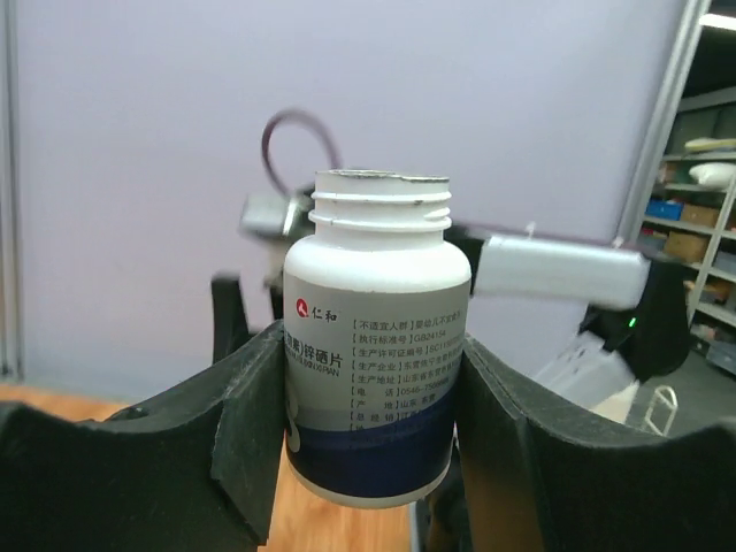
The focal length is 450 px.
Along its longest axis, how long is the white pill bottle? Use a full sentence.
End to end, the white pill bottle spans about 0.083 m.

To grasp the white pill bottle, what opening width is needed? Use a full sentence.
The white pill bottle is roughly 0.045 m across.

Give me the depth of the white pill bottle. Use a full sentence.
In camera coordinates, the white pill bottle has a depth of 0.098 m.

